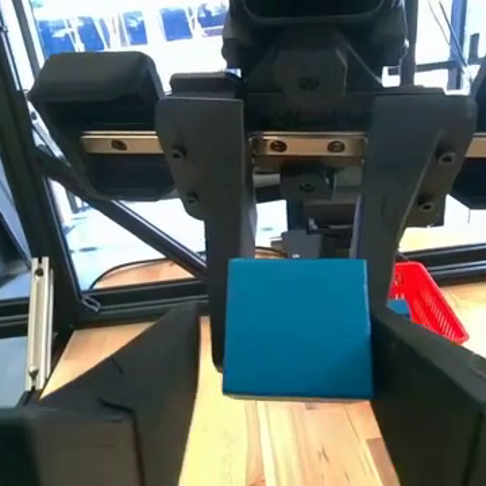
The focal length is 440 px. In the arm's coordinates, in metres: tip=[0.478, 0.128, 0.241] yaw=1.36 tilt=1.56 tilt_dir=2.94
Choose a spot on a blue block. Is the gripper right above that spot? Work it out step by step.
Blue block: at (297, 332)
Where the gripper would land: (283, 317)
Offset right in the picture ≈ 0.002 m
Offset up in the picture ≈ -0.013 m
Picture right, in the arm's axes = (cos(yaw), sin(yaw)) = (cos(1.36), sin(1.36)) = (0.209, 0.978)
Picture up, in the arm's axes = (-sin(yaw), cos(yaw)) = (-0.978, 0.209)
Move = offset right × picture right + offset up × picture up = 0.002 × (0.209, 0.978) + (-0.013) × (-0.978, 0.209) = (0.013, -0.001) m
Target = tip + move = (0.478, 0.128) + (0.013, -0.001) = (0.491, 0.127) m
Length of the move = √(0.013² + (-0.001)²) = 0.013 m
Lined up (within 0.02 m)? 0.013 < 0.02, so yes
